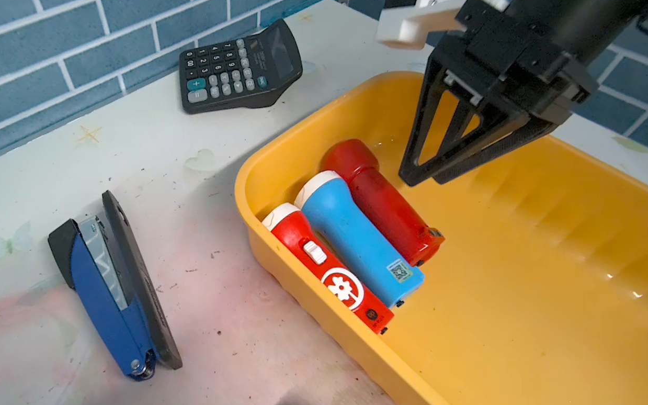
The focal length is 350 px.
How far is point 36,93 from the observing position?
13.65 inches

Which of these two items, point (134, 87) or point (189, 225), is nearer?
point (189, 225)

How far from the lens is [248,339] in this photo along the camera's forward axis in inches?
9.96

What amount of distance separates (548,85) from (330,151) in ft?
0.551

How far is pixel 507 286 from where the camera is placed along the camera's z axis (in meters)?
0.324

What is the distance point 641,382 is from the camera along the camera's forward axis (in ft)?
0.969

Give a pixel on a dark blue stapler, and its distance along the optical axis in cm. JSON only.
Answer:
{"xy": [111, 283], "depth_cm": 22.9}

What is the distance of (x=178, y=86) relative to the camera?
43.3cm

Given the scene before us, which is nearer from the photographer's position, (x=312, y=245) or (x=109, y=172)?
(x=312, y=245)

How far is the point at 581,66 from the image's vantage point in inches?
8.56

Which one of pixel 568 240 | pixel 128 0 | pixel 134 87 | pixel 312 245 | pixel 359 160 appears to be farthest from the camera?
pixel 134 87

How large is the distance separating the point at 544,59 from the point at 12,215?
0.410 metres

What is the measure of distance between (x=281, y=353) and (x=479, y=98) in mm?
201

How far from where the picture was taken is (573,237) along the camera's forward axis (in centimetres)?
34.9

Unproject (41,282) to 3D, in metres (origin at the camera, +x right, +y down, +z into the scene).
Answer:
(-0.233, 0.060, 0.246)

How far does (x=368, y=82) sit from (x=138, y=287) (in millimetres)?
265

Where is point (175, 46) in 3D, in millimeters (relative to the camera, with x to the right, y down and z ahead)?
(-198, -190, 458)

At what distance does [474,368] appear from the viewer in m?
0.273
